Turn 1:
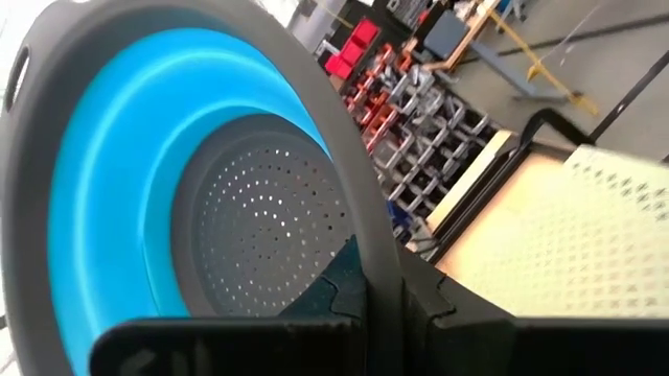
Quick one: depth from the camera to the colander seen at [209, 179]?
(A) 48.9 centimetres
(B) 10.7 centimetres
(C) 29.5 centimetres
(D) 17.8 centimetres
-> D
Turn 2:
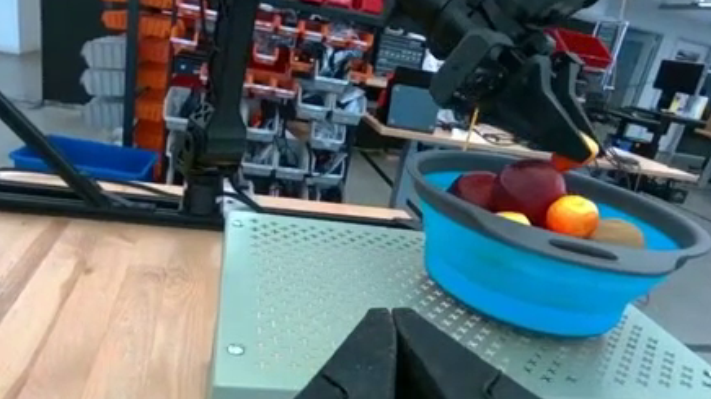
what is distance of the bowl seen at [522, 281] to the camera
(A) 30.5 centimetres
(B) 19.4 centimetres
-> A
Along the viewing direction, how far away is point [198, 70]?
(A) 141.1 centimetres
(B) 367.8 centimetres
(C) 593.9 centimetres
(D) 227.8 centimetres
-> D
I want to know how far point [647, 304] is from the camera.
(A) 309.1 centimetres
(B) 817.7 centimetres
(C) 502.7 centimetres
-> A
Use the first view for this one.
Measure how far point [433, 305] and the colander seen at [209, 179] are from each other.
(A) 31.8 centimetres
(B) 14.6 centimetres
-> B
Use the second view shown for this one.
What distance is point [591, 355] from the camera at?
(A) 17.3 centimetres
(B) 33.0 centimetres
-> B
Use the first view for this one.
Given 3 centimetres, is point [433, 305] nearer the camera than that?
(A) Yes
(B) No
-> B
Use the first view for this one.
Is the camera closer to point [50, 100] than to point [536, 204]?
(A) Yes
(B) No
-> A
